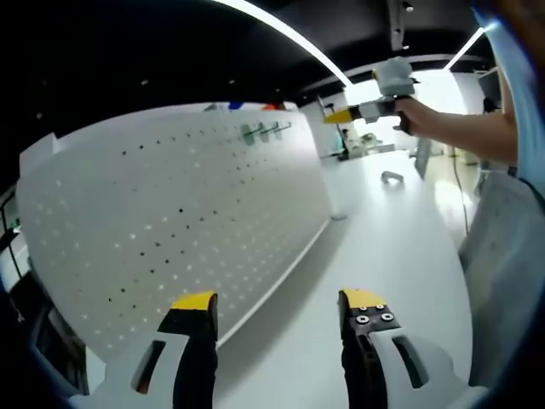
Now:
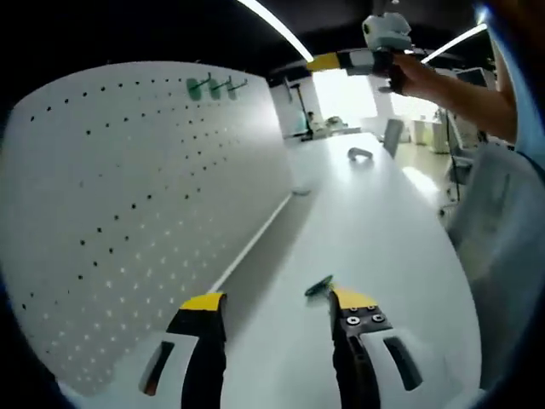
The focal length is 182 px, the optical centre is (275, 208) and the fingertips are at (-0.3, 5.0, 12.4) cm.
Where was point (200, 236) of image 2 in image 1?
[245, 254]
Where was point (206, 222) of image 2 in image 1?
[250, 242]
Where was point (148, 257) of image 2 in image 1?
[198, 269]
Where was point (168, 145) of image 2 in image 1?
[220, 175]
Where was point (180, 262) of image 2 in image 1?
[225, 275]
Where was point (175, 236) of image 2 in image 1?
[223, 253]
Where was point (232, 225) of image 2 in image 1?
[275, 246]
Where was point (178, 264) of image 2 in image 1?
[224, 276]
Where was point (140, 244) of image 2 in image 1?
[192, 258]
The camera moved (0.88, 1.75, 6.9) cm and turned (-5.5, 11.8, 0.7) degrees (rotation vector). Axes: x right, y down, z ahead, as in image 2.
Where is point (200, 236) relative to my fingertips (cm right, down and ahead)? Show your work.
Same point in image 1: (245, 254)
Lens distortion: too large to triangulate
Depth: about 25.0 cm
Right of the camera: about -11.1 cm
Down from the camera: about 4.1 cm
From the fingertips = (right, down, depth) - fingertips = (-11.1, 4.1, 25.0) - (-0.3, 5.0, 12.4) = (-10.8, -0.9, 12.6) cm
Between the fingers? no
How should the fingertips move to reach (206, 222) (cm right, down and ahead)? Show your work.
Same point in image 1: (250, 242)
Lens distortion: too large to triangulate
Depth: about 26.2 cm
Right of the camera: about -10.5 cm
Down from the camera: about 2.2 cm
From the fingertips = (right, down, depth) - fingertips = (-10.5, 2.2, 26.2) - (-0.3, 5.0, 12.4) = (-10.2, -2.8, 13.8) cm
Between the fingers? no
